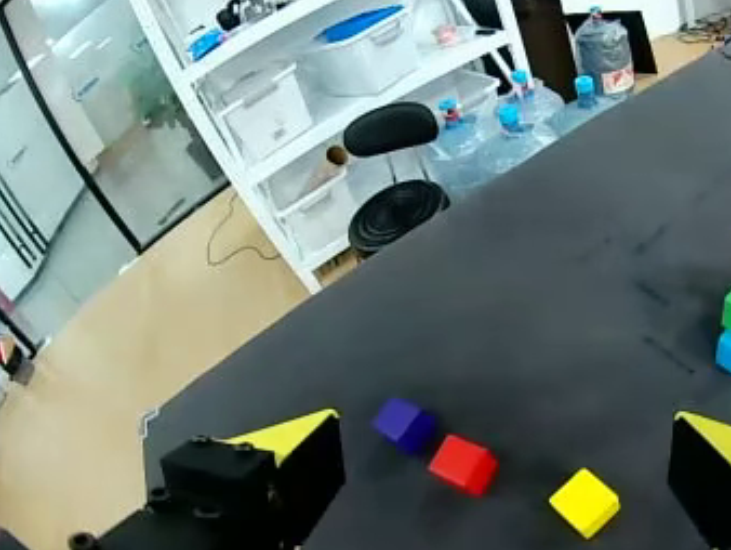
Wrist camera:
Euclidean the loose yellow cube located at <585, 499>–pixel <411, 96> (cm): 175.2
the loose yellow cube located at <585, 499> depth estimate (cm): 21.9
sensor-to-purple cube located at <407, 421> distance (cm): 32.2
closer to camera (the red cube located at <463, 466> vs pixel <120, 180>): red cube located at <463, 466>
depth at pixel <483, 414> (cm): 32.6
